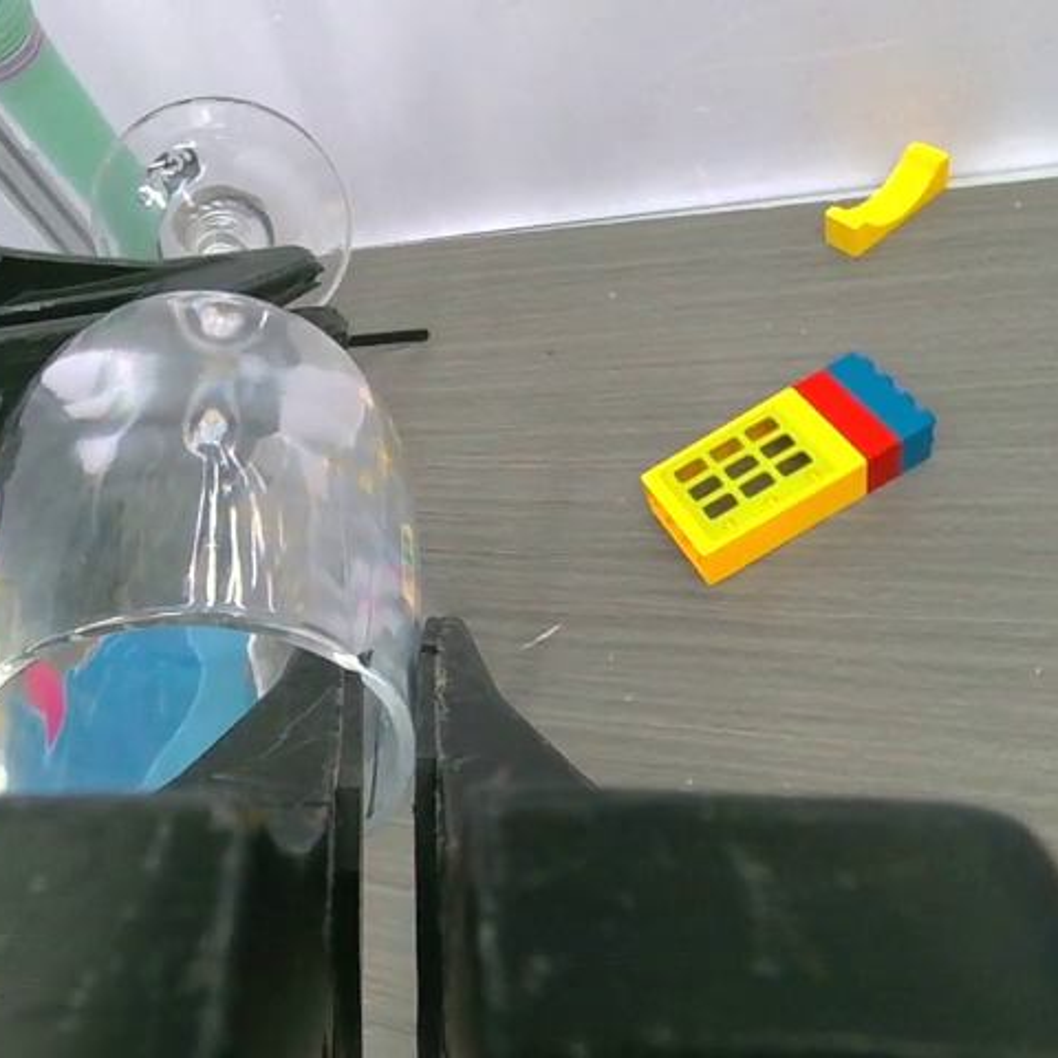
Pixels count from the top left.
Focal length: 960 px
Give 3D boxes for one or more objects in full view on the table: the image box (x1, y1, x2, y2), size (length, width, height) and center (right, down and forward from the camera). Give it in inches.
1. yellow curved toy block: [824, 143, 950, 258]; [3.2, 1.1, 0.9]; [8.7, -7.8, 24.2] in

